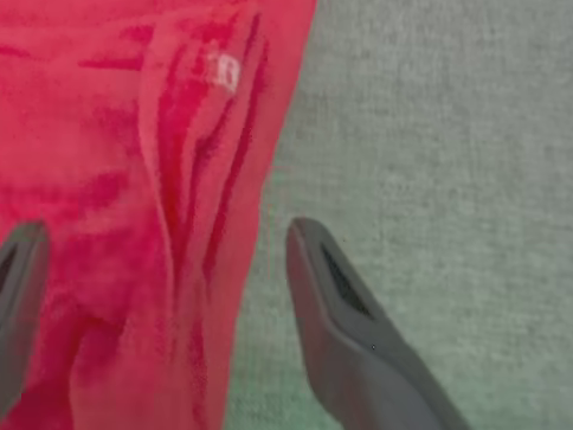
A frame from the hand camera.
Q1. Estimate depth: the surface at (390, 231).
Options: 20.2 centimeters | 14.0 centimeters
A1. 14.0 centimeters

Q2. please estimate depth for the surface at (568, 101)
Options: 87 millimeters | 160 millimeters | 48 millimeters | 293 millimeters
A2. 160 millimeters

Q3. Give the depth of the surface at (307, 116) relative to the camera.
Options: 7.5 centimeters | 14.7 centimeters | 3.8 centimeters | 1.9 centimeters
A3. 14.7 centimeters

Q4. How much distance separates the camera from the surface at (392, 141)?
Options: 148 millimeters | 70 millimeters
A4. 148 millimeters

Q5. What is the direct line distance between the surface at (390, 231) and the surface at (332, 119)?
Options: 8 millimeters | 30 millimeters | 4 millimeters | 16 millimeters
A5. 30 millimeters

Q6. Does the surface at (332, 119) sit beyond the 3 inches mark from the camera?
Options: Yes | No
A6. Yes

